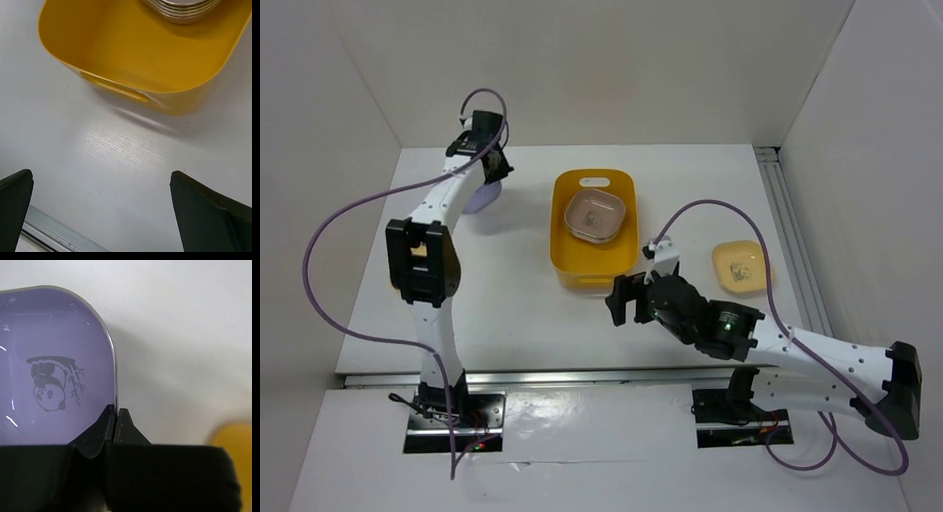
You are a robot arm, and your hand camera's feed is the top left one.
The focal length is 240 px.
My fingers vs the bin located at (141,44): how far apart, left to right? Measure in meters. 0.050 meters right.
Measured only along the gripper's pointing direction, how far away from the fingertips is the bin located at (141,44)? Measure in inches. 10.2 inches.
